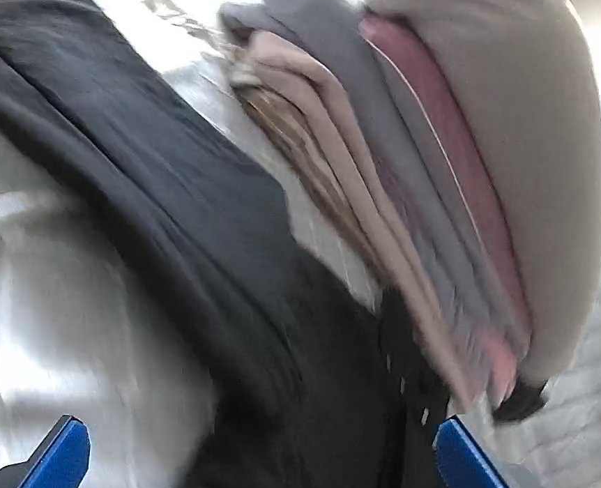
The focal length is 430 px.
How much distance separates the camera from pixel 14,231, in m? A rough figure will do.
0.18m

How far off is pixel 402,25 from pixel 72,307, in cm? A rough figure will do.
58cm

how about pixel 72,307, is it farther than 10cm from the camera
yes

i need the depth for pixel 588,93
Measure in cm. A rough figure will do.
51cm

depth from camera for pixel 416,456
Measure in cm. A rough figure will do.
46cm

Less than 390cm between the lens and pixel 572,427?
yes

